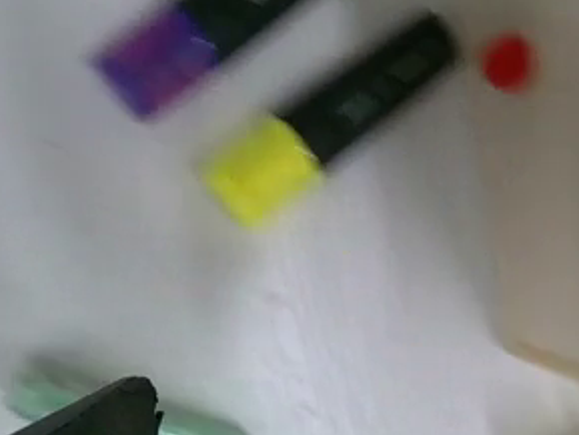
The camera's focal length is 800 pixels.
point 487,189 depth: 30.5cm
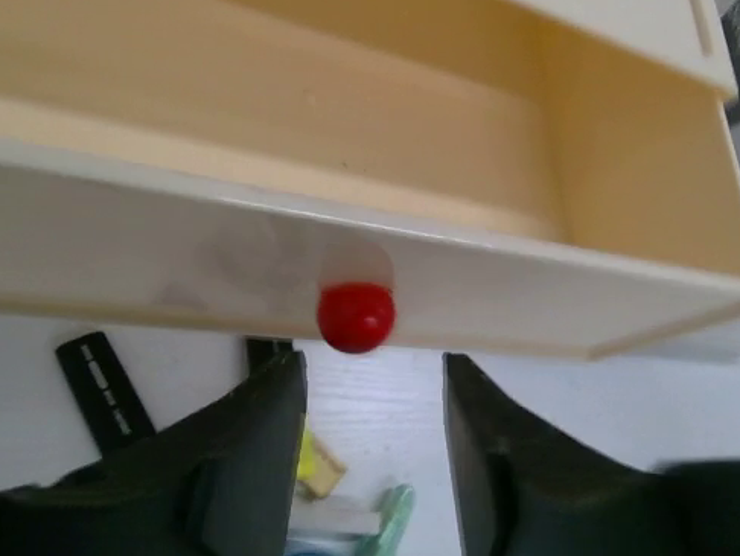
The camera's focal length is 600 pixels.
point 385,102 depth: 20.7cm
